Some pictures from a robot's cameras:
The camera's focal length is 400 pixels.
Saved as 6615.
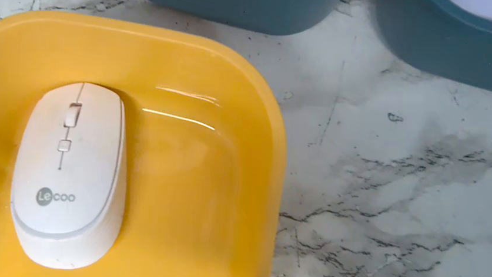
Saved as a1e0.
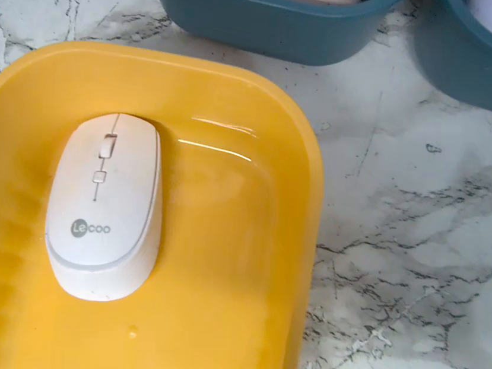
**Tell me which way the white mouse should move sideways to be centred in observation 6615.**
right

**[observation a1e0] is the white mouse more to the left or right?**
left

